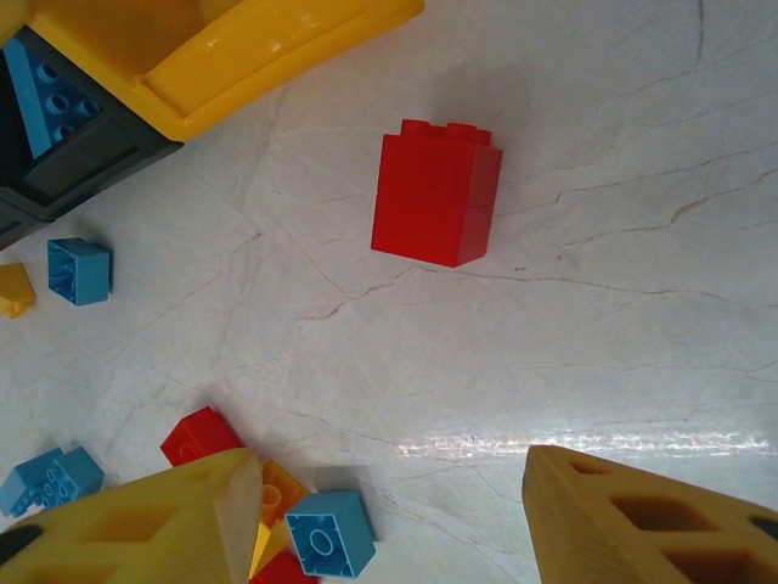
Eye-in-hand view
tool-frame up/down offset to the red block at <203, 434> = 10.8 cm down
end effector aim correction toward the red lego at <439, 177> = 1.5 cm right, then 4.0 cm up
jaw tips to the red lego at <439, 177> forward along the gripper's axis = 8.1 cm
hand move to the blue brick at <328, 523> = 2.7 cm left, then 12.1 cm down, then 8.3 cm forward
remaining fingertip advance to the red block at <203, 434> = 12.7 cm
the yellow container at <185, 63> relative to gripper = 7.4 cm left, then 7.1 cm up, then 12.2 cm forward
